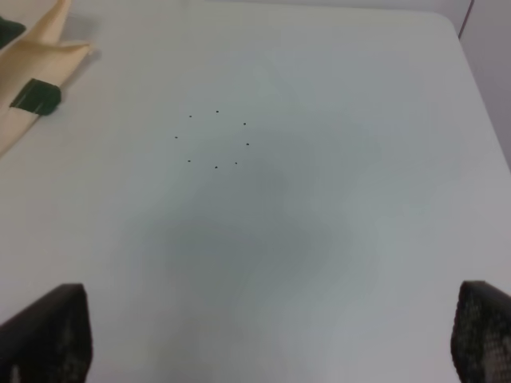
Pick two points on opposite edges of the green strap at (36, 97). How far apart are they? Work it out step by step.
Actual size ≈ 4.0 cm
Edges: (33, 113), (41, 81)
Size in the image = sqrt((41 - 33)^2 + (113 - 81)^2) = 33 px
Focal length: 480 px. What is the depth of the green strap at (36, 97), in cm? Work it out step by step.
Depth = focal length * actual size / size in the image = 480 * 4.0 / 33 = 58.2 cm
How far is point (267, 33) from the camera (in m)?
0.655
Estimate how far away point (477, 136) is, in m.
0.520
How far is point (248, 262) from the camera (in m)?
0.423
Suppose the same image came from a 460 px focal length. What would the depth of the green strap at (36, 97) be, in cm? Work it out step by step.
Depth = focal length * actual size / size in the image = 460 * 4.0 / 33 = 55.8 cm
